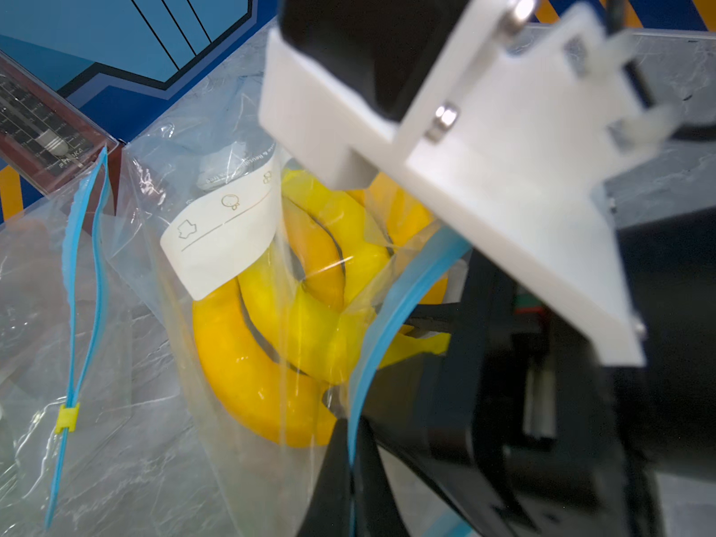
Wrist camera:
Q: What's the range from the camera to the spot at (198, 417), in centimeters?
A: 21.0 centimeters
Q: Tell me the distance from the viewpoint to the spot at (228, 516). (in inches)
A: 7.1 inches
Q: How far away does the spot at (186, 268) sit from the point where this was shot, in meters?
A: 0.162 meters
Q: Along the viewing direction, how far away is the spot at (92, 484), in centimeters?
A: 20.6 centimeters
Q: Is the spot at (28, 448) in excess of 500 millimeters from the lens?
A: no
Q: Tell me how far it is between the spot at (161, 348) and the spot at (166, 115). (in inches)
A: 14.2 inches
